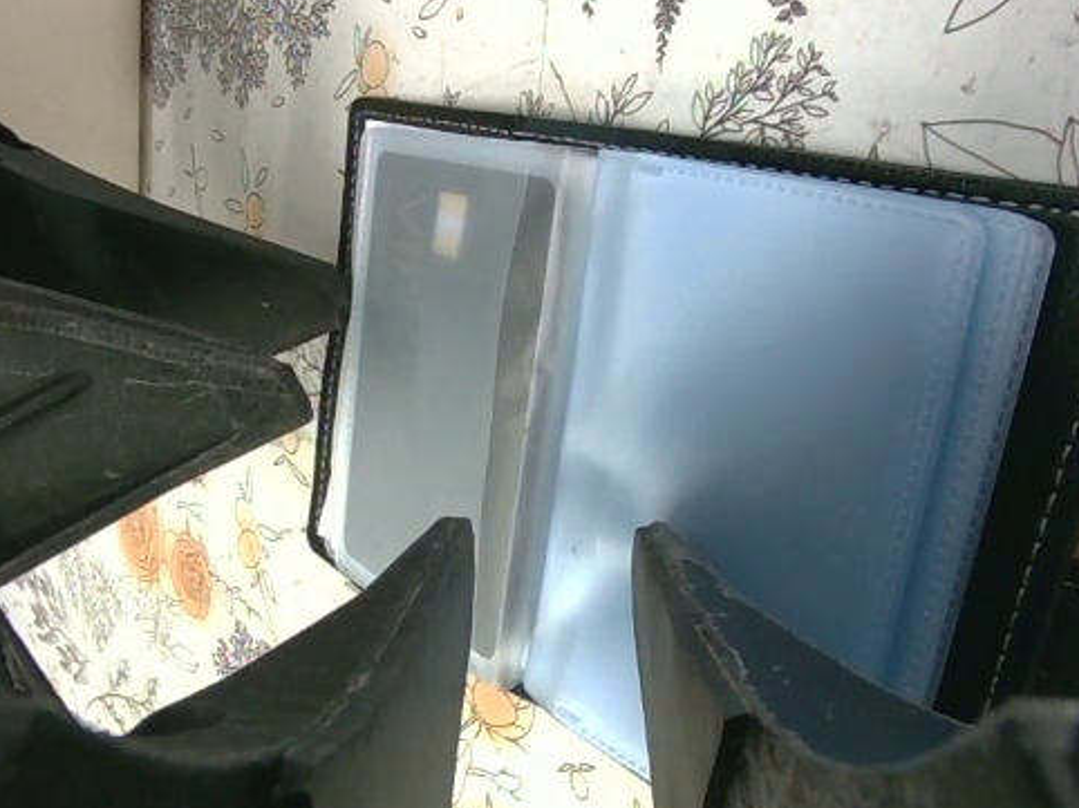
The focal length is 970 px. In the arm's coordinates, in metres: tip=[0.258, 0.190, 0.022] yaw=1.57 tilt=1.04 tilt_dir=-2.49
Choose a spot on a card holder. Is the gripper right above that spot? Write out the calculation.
Card holder: at (717, 339)
Spot straight below the gripper: (611, 527)
Error right in the picture ≈ 0.022 m
Error up in the picture ≈ 0.031 m
Picture right, in the arm's axes = (cos(yaw), sin(yaw)) = (cos(1.57), sin(1.57)) = (0.001, 1.000)
Picture up, in the arm's axes = (-sin(yaw), cos(yaw)) = (-1.000, 0.001)
Move = error right · picture right + error up · picture up = 0.022 · (0.001, 1.000) + 0.031 · (-1.000, 0.001) = (-0.031, 0.022) m
Target = tip + move = (0.258, 0.190) + (-0.031, 0.022) = (0.227, 0.212) m
Length of the move = √((-0.031)² + 0.022²) = 0.038 m
Lined up (within 0.02 m)? 0.038 ≥ 0.02, so no
